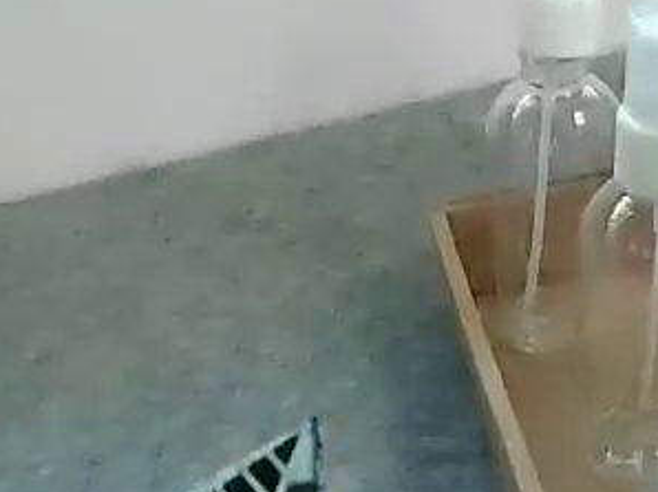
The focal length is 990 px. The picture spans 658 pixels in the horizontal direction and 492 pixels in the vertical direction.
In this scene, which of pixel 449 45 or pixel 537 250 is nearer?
pixel 537 250

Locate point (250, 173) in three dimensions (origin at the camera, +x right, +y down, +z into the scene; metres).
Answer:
(-0.036, -0.033, 0.461)

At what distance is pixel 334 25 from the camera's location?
1.520 ft

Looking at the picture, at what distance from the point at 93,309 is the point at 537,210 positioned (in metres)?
0.19

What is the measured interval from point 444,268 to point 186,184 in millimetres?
177

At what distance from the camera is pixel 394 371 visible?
34.4 centimetres

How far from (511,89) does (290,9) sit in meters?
0.19

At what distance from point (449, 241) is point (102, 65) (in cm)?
20.2

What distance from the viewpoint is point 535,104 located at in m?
0.29

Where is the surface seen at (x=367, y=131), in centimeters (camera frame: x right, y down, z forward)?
(1.8, -5.4, 47.1)

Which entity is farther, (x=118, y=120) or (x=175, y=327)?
(x=118, y=120)

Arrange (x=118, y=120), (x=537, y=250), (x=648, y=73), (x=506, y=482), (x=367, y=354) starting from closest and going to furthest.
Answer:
(x=648, y=73) < (x=506, y=482) < (x=537, y=250) < (x=367, y=354) < (x=118, y=120)

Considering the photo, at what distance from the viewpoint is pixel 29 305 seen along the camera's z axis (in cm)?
40.9

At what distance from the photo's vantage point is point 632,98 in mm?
226

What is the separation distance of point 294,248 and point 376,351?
74mm

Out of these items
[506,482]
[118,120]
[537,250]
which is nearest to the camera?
[506,482]

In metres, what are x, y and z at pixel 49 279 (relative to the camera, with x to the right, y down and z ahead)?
(-0.117, 0.014, 0.422)

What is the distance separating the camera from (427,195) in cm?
42.4

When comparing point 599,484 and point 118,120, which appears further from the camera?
point 118,120

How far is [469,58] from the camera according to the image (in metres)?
0.48

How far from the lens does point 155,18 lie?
447 millimetres

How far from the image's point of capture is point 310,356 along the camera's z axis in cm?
35.7

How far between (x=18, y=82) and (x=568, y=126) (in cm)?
26.7
